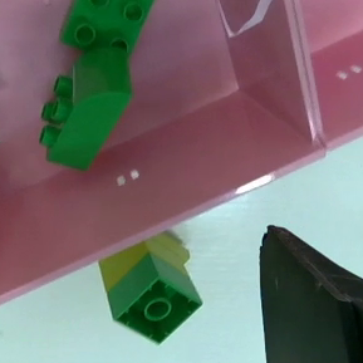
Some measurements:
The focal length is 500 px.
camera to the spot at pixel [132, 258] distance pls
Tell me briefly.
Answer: Close to 24.4 cm.
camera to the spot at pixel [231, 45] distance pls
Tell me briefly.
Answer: Close to 23.7 cm.
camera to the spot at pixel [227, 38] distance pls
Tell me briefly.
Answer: Close to 23.6 cm.
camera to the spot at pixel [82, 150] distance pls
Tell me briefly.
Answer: Close to 20.9 cm.
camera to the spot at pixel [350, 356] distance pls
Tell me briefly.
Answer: Close to 8.5 cm.
